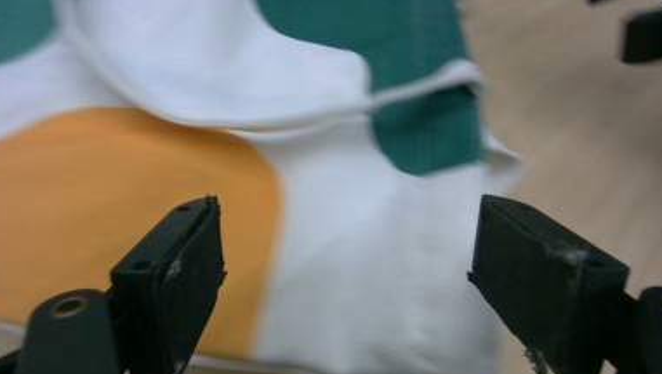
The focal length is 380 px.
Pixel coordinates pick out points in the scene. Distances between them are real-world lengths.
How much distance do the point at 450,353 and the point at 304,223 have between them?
0.273 ft

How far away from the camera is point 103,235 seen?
0.16 metres

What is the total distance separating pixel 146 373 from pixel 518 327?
7.4cm

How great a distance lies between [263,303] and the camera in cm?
15.4

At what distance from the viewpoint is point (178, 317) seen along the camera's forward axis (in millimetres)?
70

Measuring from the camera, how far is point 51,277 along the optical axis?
0.473 feet

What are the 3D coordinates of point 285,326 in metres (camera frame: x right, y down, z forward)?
(-0.019, 0.057, 0.153)

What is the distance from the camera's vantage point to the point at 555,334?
71mm

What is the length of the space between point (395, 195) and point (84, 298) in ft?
0.46

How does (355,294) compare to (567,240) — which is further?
(355,294)

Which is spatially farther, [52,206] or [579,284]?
[52,206]

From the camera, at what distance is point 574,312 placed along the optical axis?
6.7 centimetres

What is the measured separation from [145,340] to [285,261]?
3.95 inches

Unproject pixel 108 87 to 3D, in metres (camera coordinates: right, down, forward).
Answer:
(-0.116, -0.052, 0.192)

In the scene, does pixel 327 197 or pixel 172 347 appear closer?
pixel 172 347

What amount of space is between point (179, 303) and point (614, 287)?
0.256 feet

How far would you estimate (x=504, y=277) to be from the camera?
0.09 m

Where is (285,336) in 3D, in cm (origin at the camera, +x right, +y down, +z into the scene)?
(-1.9, 6.1, 15.2)

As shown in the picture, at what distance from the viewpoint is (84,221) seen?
6.23 inches

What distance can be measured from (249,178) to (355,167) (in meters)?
0.05

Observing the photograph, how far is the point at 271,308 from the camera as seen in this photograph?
0.15 m
